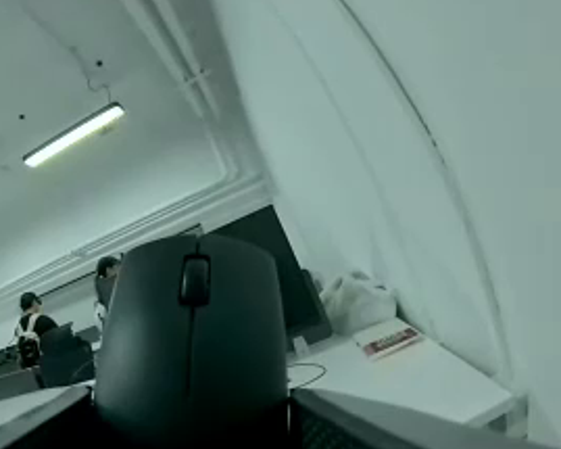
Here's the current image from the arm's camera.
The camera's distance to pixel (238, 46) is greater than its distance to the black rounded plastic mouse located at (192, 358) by 1818 mm.
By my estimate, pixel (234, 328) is 98 mm from the camera.
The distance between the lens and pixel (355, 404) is 90 mm.
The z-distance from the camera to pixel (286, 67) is 1102 mm.
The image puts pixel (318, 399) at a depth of 96 mm.
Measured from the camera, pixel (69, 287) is 3535 mm away.
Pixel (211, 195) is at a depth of 3516 mm.
